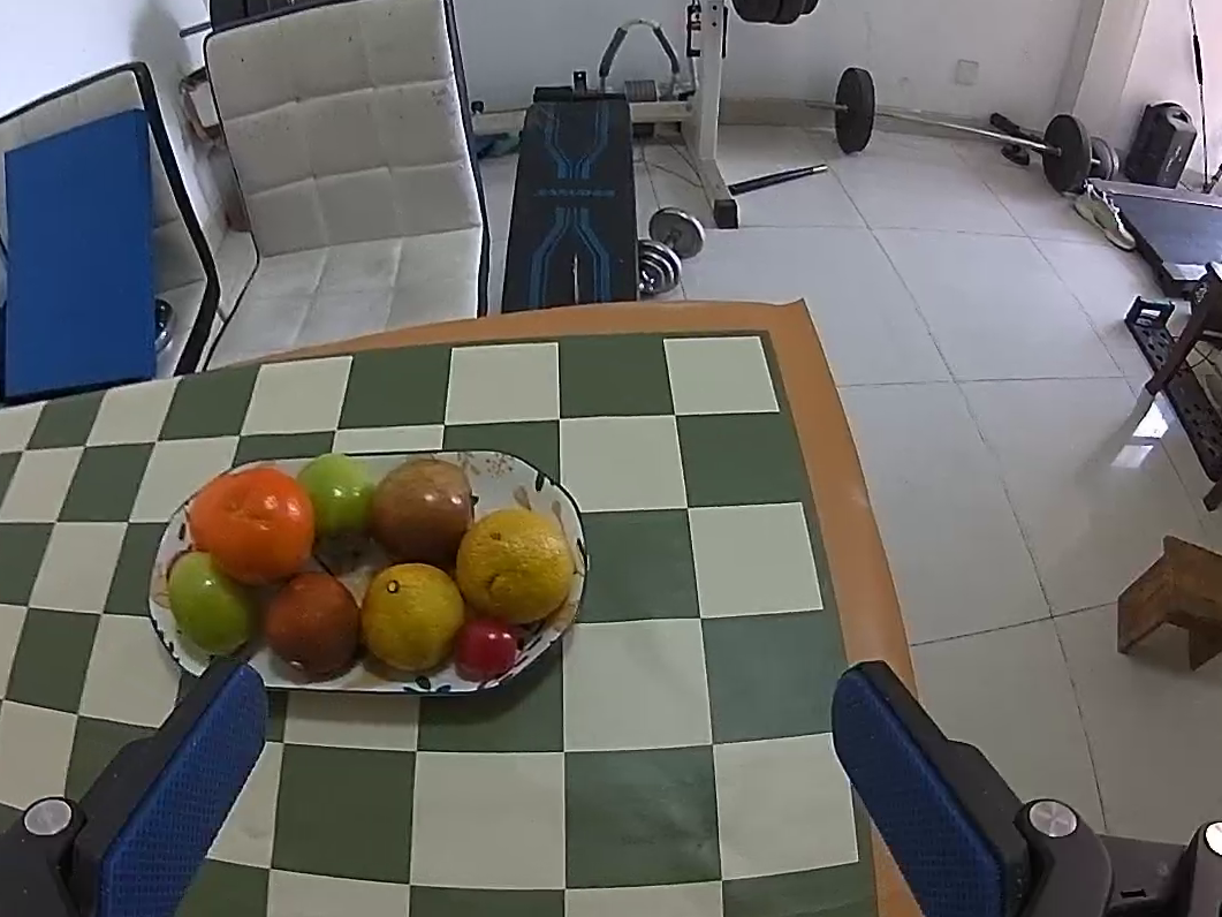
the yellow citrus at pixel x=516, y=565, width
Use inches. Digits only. 2.3
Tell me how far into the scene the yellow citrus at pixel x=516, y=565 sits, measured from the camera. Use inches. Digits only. 13.8
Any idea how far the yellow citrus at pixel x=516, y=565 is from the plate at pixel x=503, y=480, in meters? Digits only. 0.095
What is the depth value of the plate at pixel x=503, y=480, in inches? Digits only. 17.2
